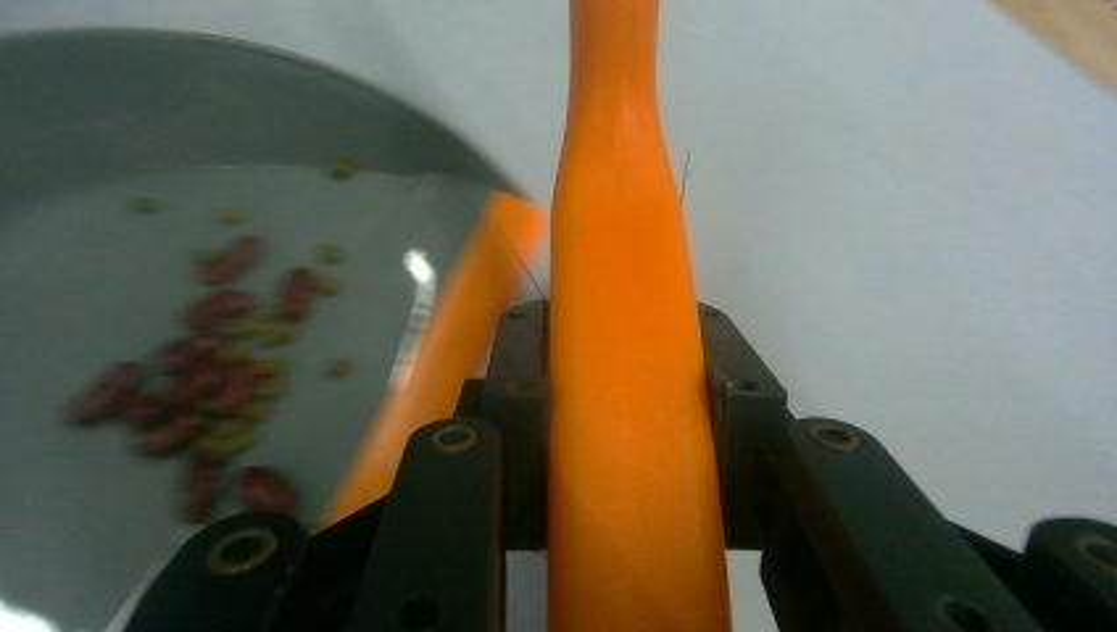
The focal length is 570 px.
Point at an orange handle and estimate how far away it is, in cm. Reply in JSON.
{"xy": [633, 535], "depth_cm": 7.1}
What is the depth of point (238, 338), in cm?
14.4
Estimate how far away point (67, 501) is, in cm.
12.5
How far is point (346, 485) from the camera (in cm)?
12.9
